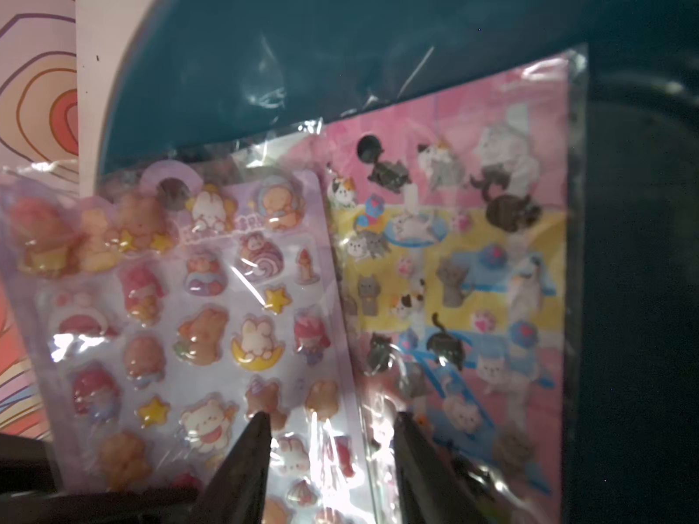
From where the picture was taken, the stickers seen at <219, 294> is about 10.4 centimetres away.
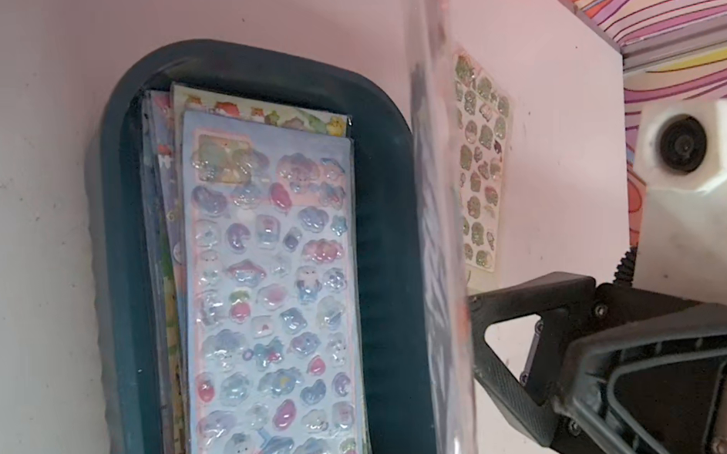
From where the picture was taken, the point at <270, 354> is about 27.2 centimetres away.
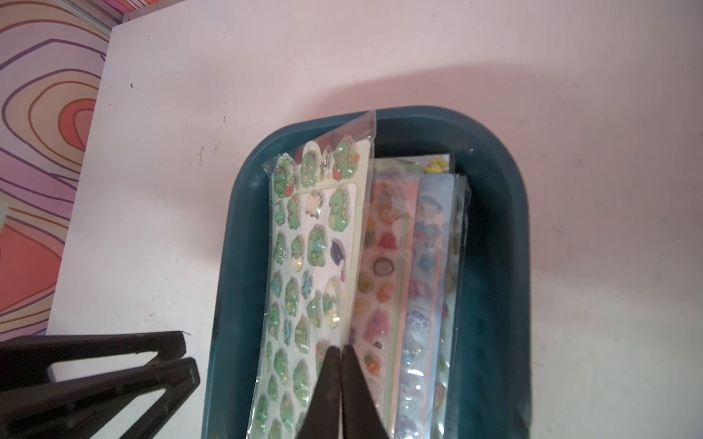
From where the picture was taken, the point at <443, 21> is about 18.7 centimetres away.
